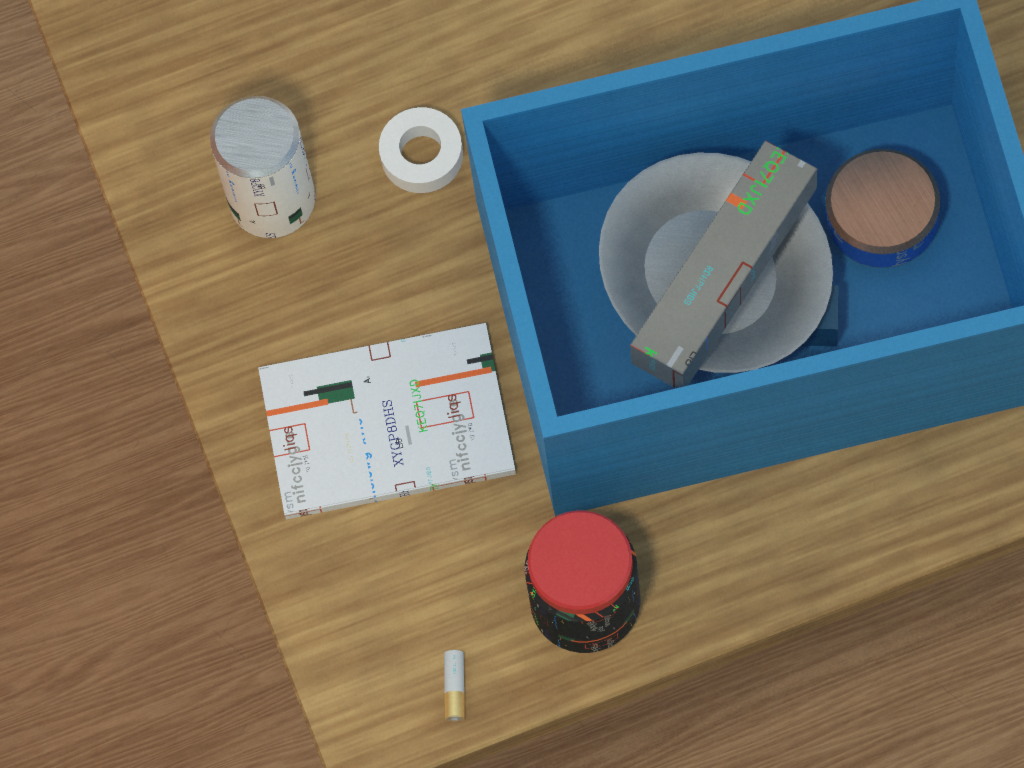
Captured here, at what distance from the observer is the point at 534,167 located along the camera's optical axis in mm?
3168

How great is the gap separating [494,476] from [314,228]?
245mm

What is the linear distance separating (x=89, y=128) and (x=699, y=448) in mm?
556

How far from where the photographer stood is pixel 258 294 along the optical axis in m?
3.219

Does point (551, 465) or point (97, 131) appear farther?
point (97, 131)

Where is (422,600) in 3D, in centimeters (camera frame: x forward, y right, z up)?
(312.4, -6.5, -15.8)

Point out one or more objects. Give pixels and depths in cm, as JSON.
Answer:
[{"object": "book", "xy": [386, 421], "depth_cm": 316.4}, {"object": "battery", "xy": [454, 685], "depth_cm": 308.5}]

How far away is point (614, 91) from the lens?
3.078m

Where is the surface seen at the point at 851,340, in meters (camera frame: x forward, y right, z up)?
(3.174, 0.252, 0.032)

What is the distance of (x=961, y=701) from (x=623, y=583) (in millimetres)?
810

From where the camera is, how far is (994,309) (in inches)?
125.05

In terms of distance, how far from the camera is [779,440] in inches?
122.01

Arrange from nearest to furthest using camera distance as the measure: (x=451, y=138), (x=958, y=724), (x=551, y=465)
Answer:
1. (x=551, y=465)
2. (x=451, y=138)
3. (x=958, y=724)

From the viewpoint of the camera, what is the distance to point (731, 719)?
12.319ft

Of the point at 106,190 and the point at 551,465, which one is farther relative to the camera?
the point at 106,190

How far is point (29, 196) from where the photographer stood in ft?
13.039

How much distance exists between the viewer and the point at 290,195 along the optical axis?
3.173 meters

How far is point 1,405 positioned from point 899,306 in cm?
104.5
